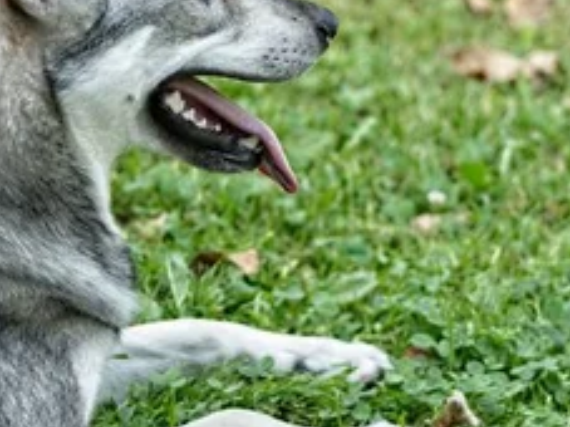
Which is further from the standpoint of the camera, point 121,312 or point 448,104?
point 448,104

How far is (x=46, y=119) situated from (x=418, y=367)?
1.31 metres

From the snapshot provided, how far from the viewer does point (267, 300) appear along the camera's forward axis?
5230mm

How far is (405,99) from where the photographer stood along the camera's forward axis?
247 inches

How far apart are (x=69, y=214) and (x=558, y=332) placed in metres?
1.50

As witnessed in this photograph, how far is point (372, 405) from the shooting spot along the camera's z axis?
186 inches

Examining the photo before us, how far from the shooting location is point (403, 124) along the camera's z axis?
611 centimetres

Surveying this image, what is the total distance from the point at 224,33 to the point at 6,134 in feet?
2.13

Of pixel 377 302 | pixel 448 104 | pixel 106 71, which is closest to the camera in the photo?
pixel 106 71

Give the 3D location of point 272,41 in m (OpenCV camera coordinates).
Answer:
(-0.03, -0.43, 4.58)

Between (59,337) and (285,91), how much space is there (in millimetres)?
2279

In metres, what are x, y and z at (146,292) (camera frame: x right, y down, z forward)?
(-0.39, 0.23, 5.27)

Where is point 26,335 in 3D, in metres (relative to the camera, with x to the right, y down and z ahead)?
(-0.58, 0.27, 4.18)

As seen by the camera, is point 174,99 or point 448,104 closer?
point 174,99

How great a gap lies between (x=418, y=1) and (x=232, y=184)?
63.1 inches

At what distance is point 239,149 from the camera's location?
4.56 metres

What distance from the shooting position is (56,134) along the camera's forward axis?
13.7 feet

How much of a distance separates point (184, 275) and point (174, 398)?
62 centimetres

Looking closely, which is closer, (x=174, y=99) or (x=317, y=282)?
(x=174, y=99)

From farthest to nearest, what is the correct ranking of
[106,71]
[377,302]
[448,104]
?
[448,104]
[377,302]
[106,71]

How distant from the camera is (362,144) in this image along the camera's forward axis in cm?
606

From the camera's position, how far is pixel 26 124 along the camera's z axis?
413cm

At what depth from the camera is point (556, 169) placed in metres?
5.95
